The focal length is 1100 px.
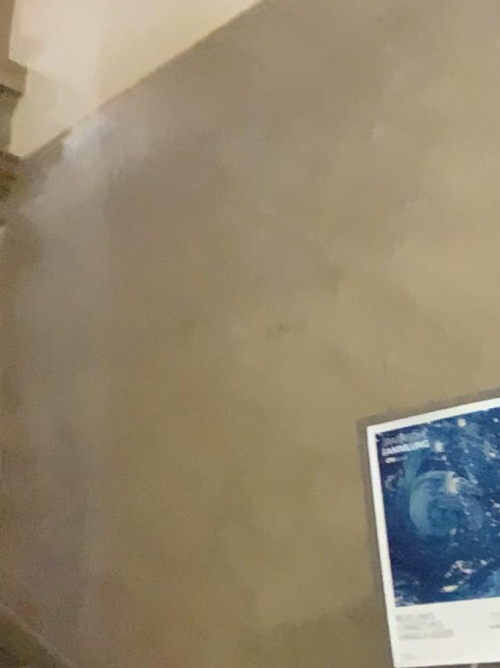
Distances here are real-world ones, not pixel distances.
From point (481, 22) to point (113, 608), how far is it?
2447mm

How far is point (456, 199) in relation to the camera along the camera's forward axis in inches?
127

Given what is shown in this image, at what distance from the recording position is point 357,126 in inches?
142

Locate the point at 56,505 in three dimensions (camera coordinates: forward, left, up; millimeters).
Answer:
(4512, 790, -700)

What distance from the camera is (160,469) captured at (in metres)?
4.06

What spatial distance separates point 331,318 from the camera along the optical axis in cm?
353

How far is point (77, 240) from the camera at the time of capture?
479cm

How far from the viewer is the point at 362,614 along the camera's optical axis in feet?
10.5

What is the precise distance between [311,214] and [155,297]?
85 cm

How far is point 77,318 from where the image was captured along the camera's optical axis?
4661 mm

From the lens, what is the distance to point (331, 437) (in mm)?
3444

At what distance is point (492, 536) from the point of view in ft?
8.39

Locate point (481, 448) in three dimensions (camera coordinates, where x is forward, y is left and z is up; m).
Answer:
(2.60, -0.54, -0.27)

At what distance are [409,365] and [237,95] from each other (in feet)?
4.57

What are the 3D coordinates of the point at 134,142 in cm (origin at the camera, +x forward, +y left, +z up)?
(459, 48, 80)
